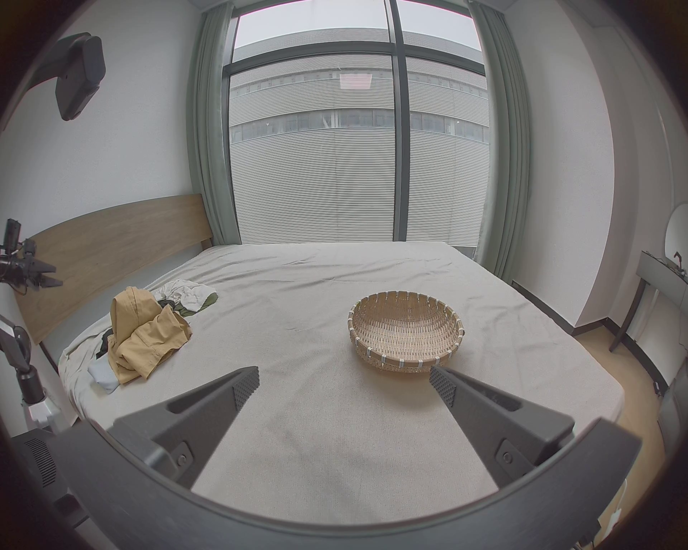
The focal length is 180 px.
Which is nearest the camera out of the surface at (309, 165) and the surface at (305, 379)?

The surface at (305, 379)

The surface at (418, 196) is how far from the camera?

1.25m

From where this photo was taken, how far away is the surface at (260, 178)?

1.33m

